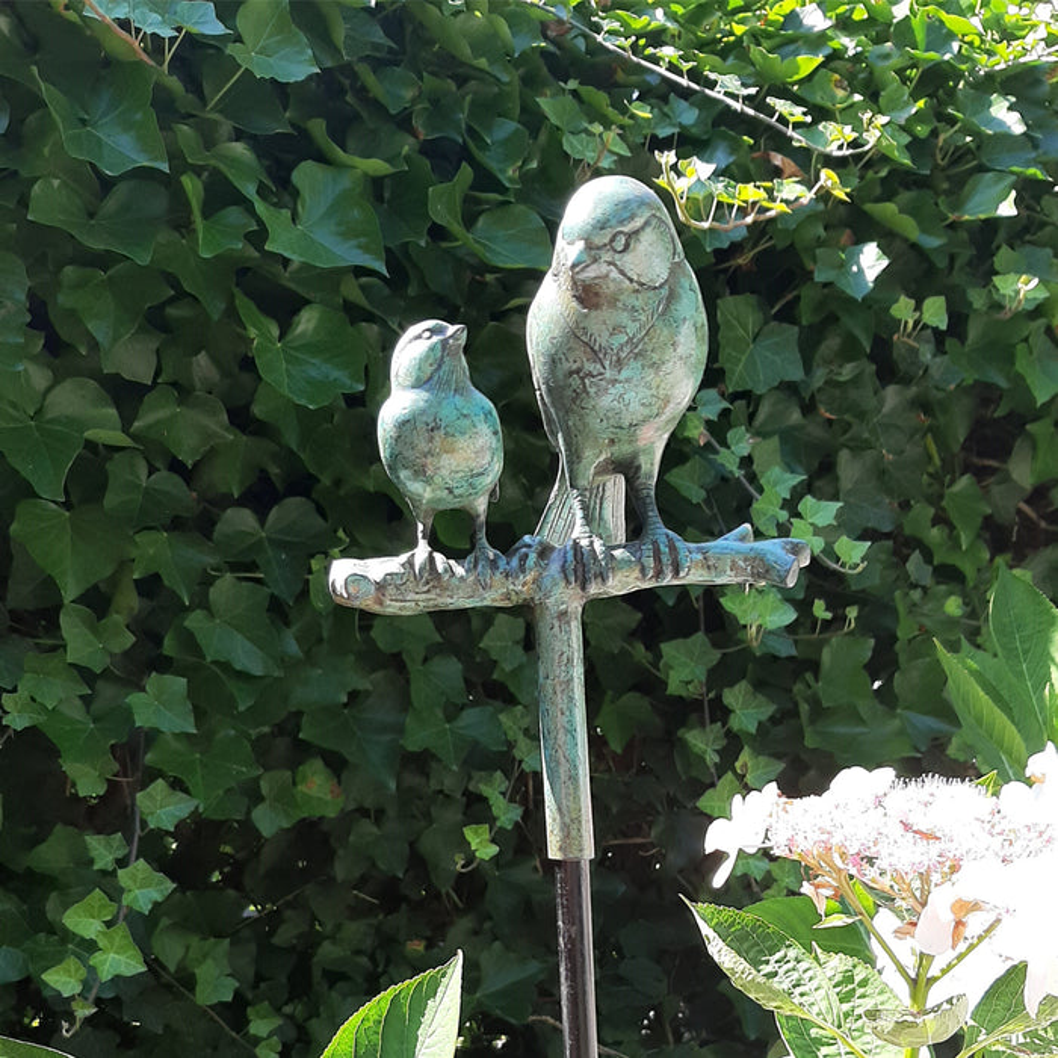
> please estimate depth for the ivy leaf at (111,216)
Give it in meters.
0.963
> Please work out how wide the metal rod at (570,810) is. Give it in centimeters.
1.7
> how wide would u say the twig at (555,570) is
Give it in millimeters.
23
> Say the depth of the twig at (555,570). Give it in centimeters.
72.2
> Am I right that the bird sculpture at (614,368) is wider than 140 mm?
No.
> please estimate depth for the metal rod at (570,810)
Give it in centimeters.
73.4
